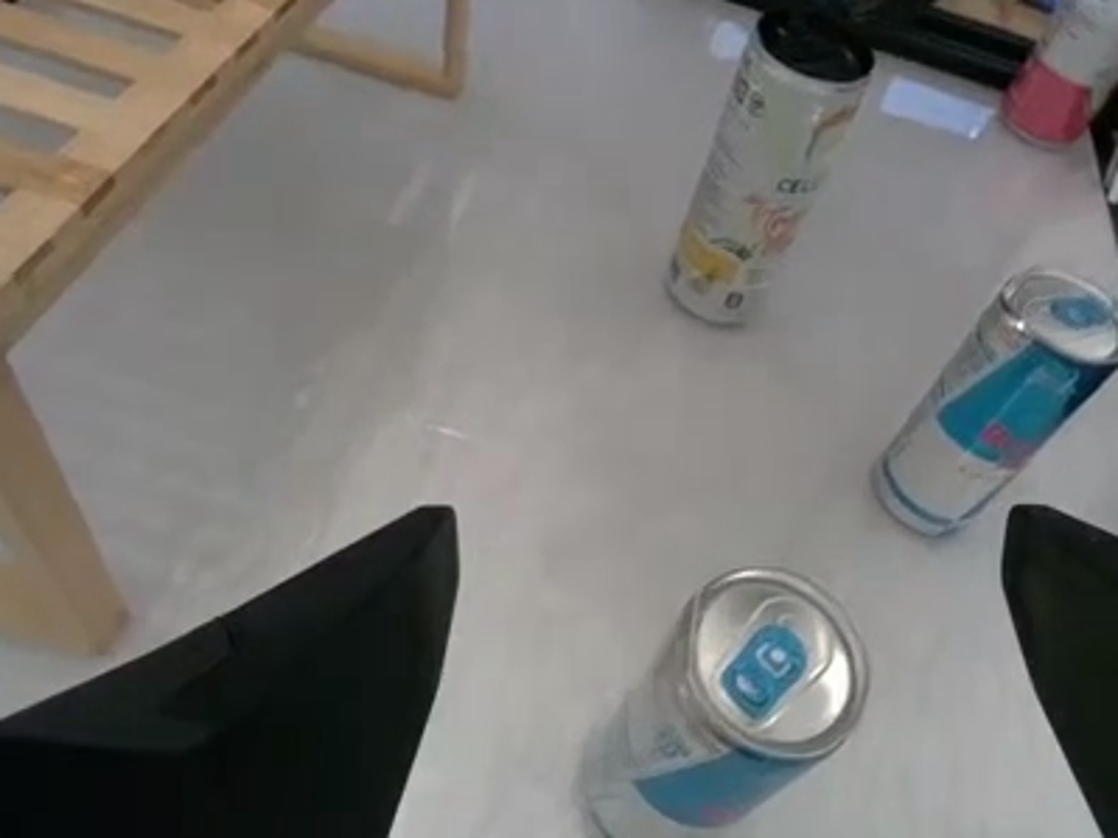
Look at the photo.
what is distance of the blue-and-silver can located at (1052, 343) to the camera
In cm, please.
Somewhere near 33.7 centimetres.
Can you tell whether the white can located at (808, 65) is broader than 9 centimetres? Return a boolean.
False
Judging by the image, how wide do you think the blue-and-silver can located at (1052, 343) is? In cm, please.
About 4.9 centimetres across.
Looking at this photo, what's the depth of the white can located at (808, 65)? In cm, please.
36.7 centimetres from the camera.
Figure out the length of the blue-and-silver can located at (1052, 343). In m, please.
It's 0.137 metres long.
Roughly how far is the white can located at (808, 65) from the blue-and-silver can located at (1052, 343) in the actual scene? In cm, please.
Roughly 14.6 centimetres in a straight line.
